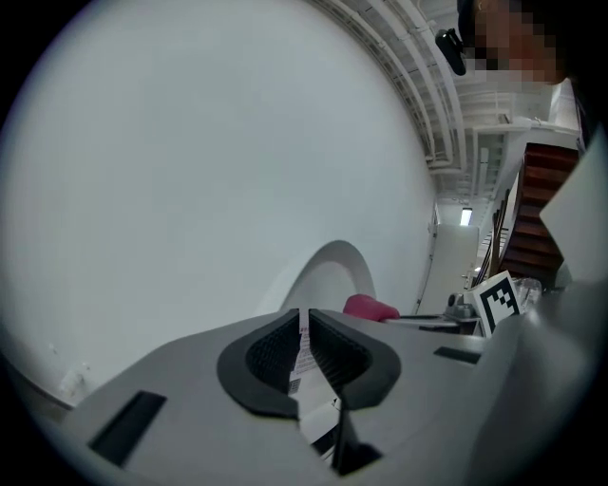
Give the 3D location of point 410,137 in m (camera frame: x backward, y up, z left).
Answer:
(-0.942, 0.950, -0.951)

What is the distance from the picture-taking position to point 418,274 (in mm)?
1443

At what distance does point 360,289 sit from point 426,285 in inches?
125.02

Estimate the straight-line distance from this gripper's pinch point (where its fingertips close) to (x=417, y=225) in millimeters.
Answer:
1436

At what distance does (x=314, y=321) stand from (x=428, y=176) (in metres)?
2.380

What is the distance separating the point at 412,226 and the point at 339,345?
1263mm

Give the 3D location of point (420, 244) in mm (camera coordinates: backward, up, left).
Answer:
(-1288, -23, -1226)

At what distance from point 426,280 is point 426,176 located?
216.7 centimetres

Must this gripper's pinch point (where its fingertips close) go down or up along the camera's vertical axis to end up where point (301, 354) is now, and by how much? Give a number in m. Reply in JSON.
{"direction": "down", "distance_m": 0.152}

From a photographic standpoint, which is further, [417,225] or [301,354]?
[417,225]

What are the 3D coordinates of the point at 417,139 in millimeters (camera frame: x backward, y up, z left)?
(-1118, 1129, -1223)

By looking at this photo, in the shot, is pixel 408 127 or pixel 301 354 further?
pixel 408 127

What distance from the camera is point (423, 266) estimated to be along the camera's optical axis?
1623mm

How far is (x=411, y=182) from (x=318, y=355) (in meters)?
1.290

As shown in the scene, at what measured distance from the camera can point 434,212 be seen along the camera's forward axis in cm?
191.6

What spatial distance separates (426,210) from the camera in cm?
139.0

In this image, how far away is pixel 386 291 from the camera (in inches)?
31.01

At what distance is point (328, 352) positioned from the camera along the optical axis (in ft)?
0.257

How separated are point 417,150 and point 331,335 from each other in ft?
5.869

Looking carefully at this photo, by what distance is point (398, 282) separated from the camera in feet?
3.023

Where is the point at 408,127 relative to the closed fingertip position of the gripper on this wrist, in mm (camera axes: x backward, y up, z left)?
(-798, 1080, -909)

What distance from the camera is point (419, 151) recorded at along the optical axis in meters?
1.139

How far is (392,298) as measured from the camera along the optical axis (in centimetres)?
91.0
